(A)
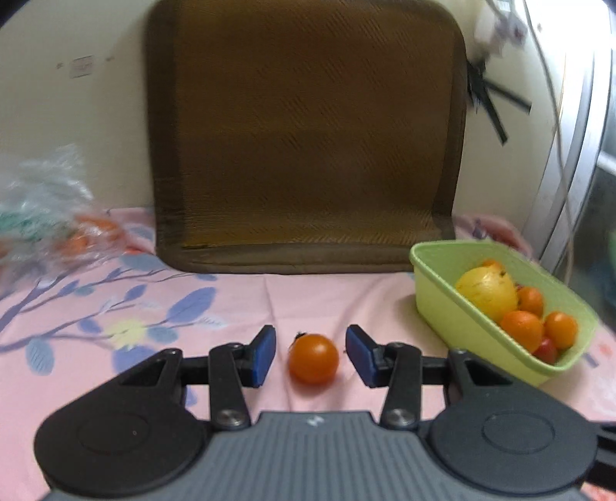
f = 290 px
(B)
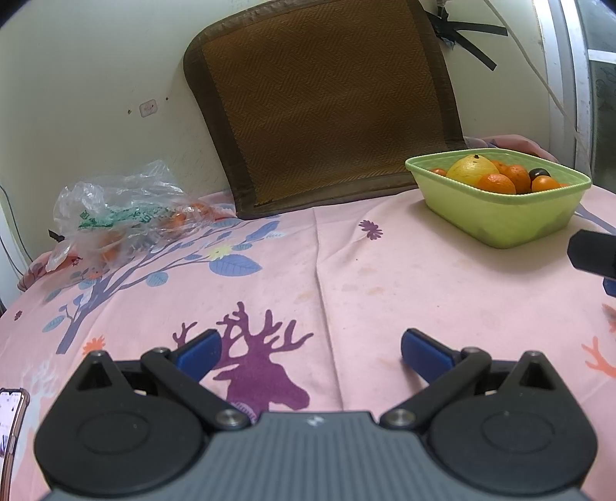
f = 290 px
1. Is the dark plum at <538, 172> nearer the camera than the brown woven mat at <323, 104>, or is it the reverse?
The dark plum.
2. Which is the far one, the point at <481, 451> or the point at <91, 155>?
The point at <91, 155>.
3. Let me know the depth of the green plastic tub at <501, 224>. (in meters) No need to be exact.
About 0.19 metres.
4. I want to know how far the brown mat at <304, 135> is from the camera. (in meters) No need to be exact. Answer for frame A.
About 0.28 metres.
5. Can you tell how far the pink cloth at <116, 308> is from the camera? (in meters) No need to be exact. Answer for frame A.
About 0.19 metres.
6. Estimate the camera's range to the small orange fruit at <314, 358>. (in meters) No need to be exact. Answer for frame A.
About 0.16 metres.
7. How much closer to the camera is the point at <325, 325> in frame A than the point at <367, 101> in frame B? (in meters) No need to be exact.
0.15 metres.
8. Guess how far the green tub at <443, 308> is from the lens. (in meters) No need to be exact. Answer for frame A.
About 0.20 metres.
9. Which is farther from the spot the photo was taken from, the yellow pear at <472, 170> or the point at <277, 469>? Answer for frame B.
The yellow pear at <472, 170>.
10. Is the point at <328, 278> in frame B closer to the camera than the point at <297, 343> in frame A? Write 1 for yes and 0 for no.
0
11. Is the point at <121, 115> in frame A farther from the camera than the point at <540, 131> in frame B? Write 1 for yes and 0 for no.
0
